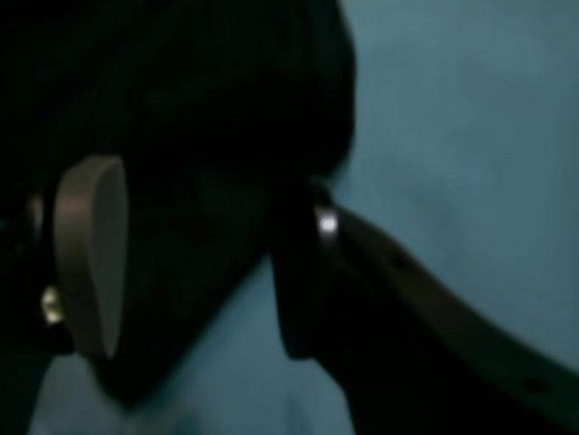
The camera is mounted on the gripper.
The camera sees the point at (248, 192) at a depth of 214 millimetres.
The point at (197, 1) has a depth from the camera of 250 millimetres.
From the lens, the point at (201, 340) is about 201 millimetres away.
Taking depth into account, the point at (197, 1) and the point at (502, 63) are 153 millimetres apart.
The estimated depth of the point at (502, 63) from the camera is 210 millimetres.
The camera is separated from the point at (416, 231) by 199 millimetres.
The scene depth at the point at (539, 204) is 195 millimetres.
